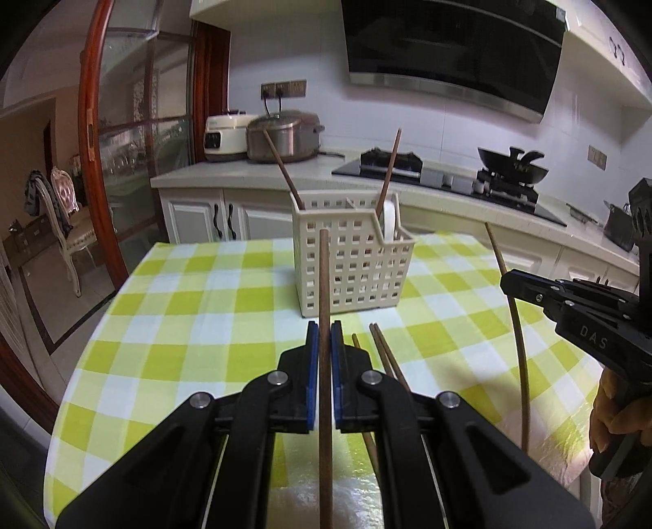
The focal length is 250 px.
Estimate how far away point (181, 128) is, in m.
1.076
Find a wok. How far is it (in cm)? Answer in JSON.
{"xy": [514, 165], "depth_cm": 60.3}
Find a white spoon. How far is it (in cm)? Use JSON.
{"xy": [389, 222], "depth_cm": 33.4}
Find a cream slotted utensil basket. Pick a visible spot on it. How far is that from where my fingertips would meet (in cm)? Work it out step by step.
Where the fingertips would meet: at (324, 333), depth ≈ 13.1 cm
Cream slotted utensil basket: at (351, 261), depth ≈ 29.3 cm
Ahead = object depth - fingertip depth = 29.3 - 13.1 = 16.2 cm
Right of the fingertips ≈ 3.0 cm
Down from the fingertips ≈ -4.3 cm
Total distance = √(ahead² + right² + down²) = √(16.2² + 3.0² + (-4.3)²) = 17.0 cm
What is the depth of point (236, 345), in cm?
28.1
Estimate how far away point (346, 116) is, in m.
1.046
